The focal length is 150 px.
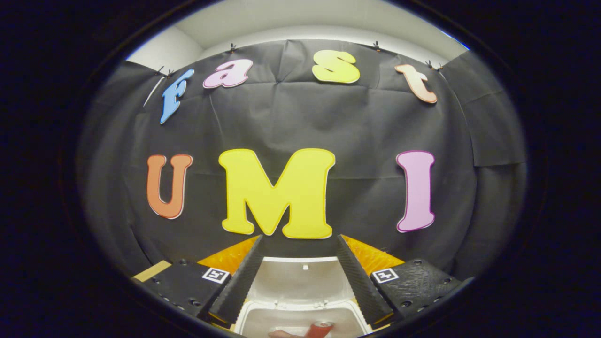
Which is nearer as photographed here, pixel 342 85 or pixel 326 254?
pixel 326 254

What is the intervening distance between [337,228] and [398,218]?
0.654 feet

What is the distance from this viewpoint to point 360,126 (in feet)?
1.397

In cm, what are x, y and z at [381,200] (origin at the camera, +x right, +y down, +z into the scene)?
(23.4, 8.6, 39.1)

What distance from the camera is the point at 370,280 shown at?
60mm

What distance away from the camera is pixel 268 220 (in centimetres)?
40.6

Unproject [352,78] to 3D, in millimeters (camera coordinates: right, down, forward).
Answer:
(192, -413, 433)

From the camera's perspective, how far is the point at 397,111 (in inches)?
16.28

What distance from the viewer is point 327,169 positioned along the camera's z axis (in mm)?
405

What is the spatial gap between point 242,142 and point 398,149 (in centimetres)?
48.8

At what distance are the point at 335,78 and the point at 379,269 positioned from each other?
0.599 m

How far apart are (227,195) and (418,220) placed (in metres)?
0.614

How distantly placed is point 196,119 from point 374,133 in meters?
0.629

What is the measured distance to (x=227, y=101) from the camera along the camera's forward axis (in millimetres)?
430

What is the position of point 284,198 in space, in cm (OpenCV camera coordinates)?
(-4.8, 7.4, 40.6)

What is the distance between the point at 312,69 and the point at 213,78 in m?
0.425

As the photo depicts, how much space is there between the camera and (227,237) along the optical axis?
1.332 ft

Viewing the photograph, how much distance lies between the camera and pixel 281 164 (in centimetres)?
41.1

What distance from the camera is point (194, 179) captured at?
1.346 ft
